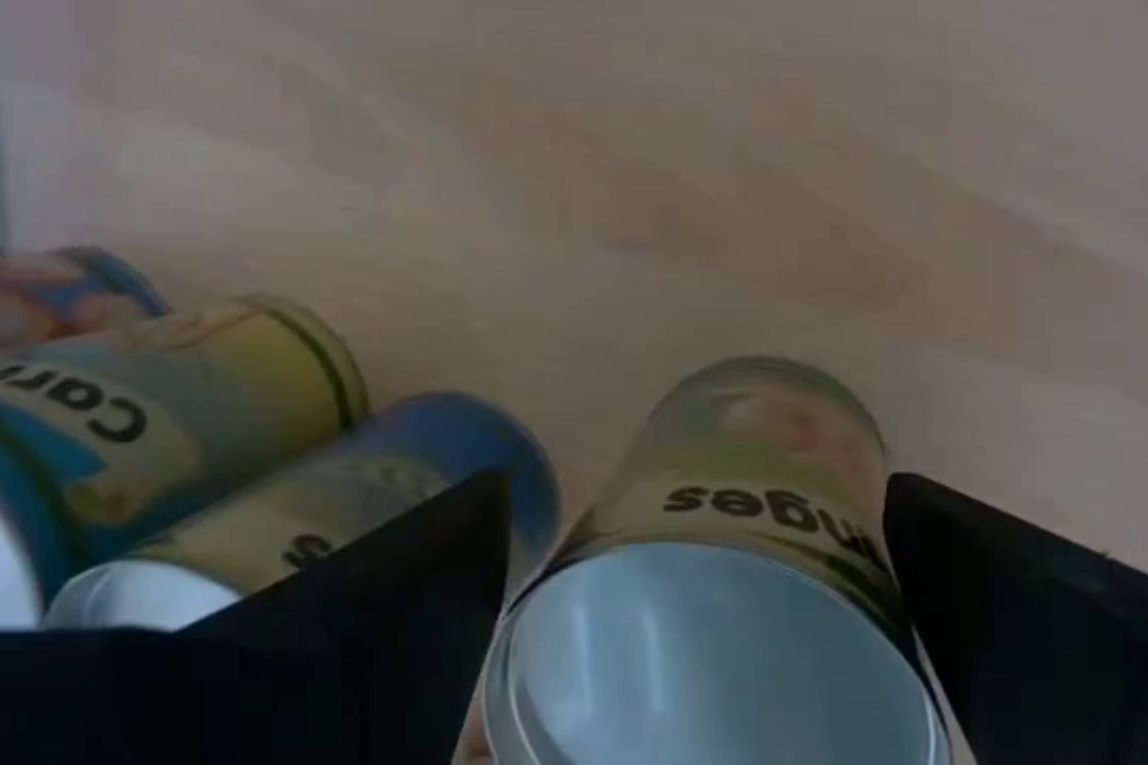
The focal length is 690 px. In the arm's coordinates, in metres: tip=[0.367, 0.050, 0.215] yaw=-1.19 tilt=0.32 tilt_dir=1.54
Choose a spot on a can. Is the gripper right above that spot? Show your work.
Can: pixel (128, 421)
Where the gripper would land: (714, 508)
Gap right in the image ≈ -0.120 m
Gap up in the image ≈ 0.006 m
Image right, in the arm's axes = (cos(yaw), sin(yaw)) = (cos(-1.19), sin(-1.19)) = (0.372, -0.928)
Image up, in the arm's axes = (-sin(yaw), cos(yaw)) = (0.928, 0.372)
Move = gap right × image right + gap up × image up = -0.120 × (0.372, -0.928) + 0.006 × (0.928, 0.372) = (-0.039, 0.114) m
Target = tip + move = (0.367, 0.050) + (-0.039, 0.114) = (0.328, 0.164) m
Distance to move = √((-0.039)² + 0.114²) = 0.120 m
Lined up (within 0.02 m)? 0.120 ≥ 0.02, so no
